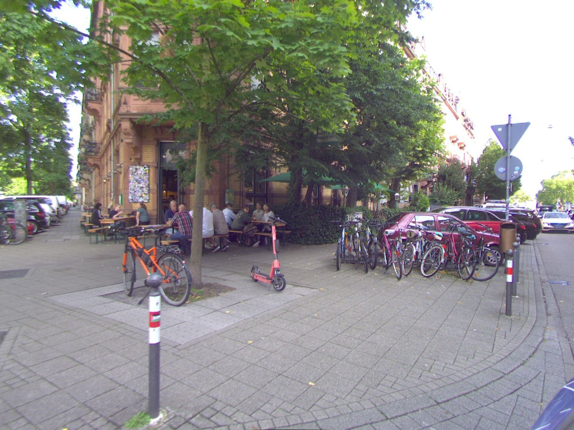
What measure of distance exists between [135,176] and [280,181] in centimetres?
648

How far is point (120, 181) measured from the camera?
49.2ft

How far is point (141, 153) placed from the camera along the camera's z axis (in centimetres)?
1391

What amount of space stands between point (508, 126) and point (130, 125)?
1198 centimetres

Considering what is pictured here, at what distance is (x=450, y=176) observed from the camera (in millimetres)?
38525

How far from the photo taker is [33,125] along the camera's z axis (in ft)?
107

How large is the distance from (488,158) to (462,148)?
520 centimetres

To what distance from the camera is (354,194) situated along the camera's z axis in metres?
17.6

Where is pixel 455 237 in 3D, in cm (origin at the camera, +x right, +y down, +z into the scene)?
(389, 50, 820)

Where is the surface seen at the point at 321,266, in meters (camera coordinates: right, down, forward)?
(0.77, 1.12, 7.99)

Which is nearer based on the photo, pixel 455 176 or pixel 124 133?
pixel 124 133

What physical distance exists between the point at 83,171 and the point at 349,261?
112 feet

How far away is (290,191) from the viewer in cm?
1263

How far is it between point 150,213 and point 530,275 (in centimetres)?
1251

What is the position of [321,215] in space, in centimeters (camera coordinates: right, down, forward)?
(123, 1, 1268)

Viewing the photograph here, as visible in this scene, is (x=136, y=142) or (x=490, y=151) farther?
(x=490, y=151)

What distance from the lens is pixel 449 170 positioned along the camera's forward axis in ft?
128

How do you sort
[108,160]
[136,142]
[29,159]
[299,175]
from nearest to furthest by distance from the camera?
[299,175], [136,142], [108,160], [29,159]

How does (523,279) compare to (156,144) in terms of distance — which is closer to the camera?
(523,279)

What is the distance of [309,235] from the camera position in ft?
40.0

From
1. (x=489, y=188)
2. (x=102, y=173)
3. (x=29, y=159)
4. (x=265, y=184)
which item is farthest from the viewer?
(x=489, y=188)

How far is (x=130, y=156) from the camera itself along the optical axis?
14027 mm

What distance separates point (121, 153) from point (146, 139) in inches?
65.9
